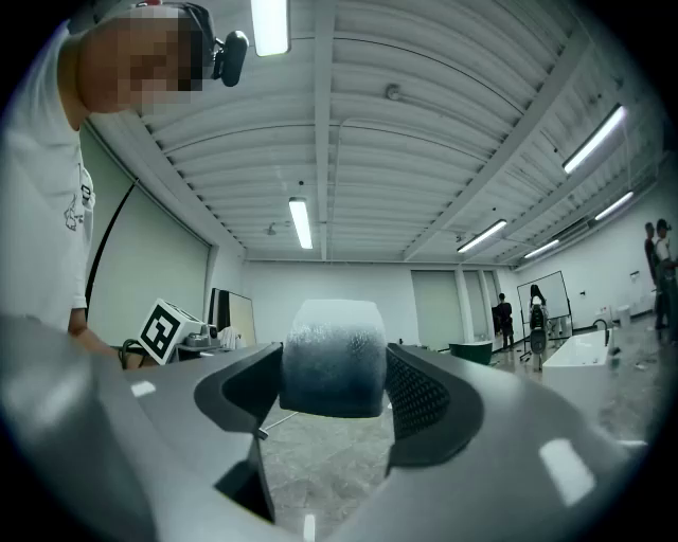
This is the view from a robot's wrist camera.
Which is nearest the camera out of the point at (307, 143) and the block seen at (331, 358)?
The block seen at (331, 358)
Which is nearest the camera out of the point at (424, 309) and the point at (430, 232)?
The point at (430, 232)
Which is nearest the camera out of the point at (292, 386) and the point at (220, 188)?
The point at (292, 386)
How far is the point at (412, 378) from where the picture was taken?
About 6.5 centimetres
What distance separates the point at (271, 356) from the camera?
About 7.3 centimetres
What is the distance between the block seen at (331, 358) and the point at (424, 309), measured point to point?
About 451.7 centimetres
